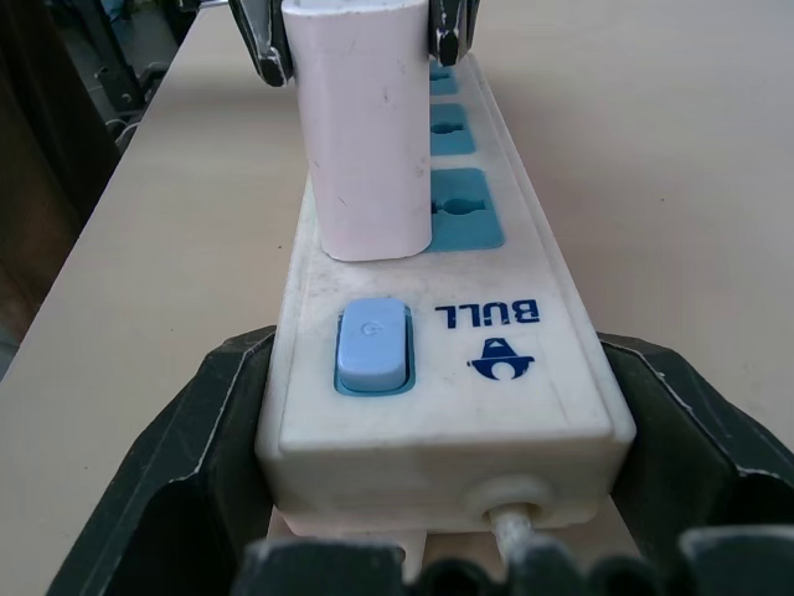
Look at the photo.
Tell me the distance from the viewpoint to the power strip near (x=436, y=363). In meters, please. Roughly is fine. It's roughly 0.08 meters from the lens.
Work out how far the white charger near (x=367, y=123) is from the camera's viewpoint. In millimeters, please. Around 80 millimeters.
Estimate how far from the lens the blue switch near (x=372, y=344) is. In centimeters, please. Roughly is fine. Depth: 8 centimeters.
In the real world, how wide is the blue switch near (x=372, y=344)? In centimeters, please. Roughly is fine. I'd estimate 1 centimeter.
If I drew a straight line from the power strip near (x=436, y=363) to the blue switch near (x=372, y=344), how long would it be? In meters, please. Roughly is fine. I get 0.01 meters.
